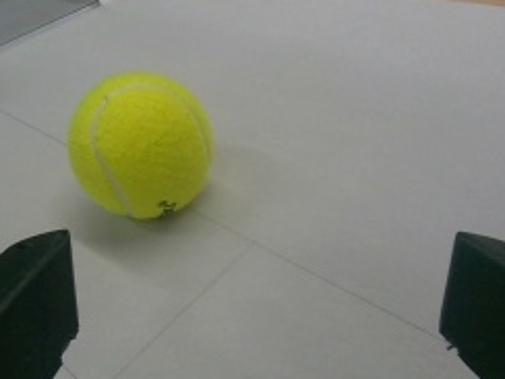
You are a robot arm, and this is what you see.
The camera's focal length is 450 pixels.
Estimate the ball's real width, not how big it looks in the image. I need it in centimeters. 6.2 cm
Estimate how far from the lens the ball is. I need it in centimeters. 18.2 cm
